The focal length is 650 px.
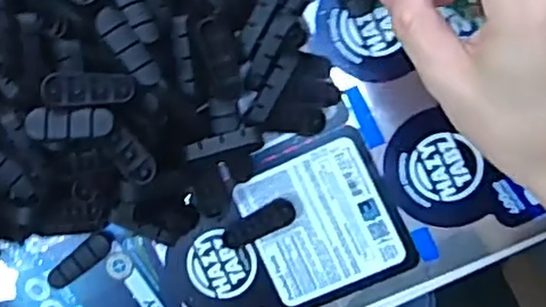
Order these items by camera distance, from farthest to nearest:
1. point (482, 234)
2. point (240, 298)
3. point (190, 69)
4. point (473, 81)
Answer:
point (482, 234)
point (240, 298)
point (190, 69)
point (473, 81)

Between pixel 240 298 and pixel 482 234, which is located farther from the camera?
pixel 482 234

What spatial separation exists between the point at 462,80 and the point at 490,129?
2.6cm

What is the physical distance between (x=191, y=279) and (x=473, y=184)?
7.01 inches

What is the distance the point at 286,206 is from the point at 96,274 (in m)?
0.13

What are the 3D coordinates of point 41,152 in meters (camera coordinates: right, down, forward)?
(-0.128, 0.000, 0.343)

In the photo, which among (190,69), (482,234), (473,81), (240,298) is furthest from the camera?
(482,234)

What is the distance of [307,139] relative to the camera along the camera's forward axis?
415 mm

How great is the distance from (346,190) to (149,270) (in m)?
0.13

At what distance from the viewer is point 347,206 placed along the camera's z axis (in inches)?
16.52

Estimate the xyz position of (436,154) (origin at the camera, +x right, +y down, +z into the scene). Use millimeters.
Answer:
(93, 1, 422)

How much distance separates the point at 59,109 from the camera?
1.094ft

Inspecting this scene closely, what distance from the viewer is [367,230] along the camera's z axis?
0.42 metres

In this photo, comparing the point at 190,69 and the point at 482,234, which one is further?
the point at 482,234

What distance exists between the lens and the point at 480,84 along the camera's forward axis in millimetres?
323

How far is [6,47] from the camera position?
1.109ft

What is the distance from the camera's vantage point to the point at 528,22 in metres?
0.30

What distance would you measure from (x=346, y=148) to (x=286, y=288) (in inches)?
3.72

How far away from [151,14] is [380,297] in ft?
0.72

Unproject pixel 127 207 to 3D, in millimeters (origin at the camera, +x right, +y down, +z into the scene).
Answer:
(-81, 30, 354)

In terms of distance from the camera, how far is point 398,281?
16.57 inches

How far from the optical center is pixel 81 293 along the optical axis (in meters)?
0.41
